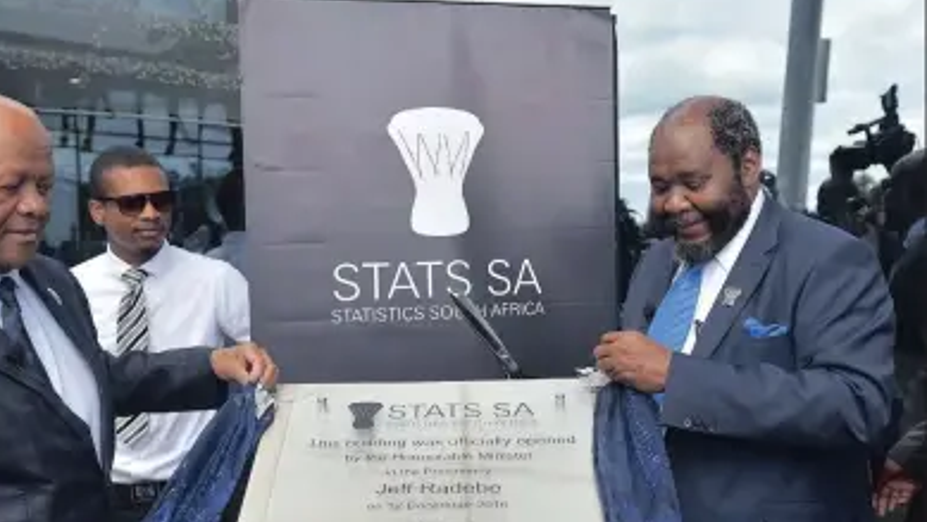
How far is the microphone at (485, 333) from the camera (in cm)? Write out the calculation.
Opposite edges: (452, 290), (519, 378)
Real size across the view ≈ 21.8 cm
Size in the image = sqrt((519 - 452)^2 + (378 - 290)^2) = 111 px
Focal length ≈ 1110 px
Depth = focal length * real size / size in the image = 1110 * 21.8 / 111 = 218.0 cm
